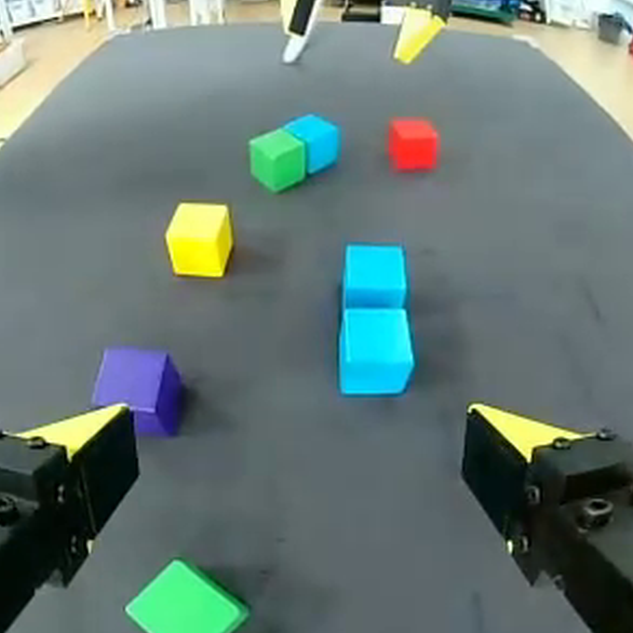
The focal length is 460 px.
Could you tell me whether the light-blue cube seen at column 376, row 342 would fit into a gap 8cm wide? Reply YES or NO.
YES.
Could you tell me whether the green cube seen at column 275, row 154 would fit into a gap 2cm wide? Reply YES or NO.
NO.
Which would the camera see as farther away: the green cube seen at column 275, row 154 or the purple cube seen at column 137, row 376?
green cube
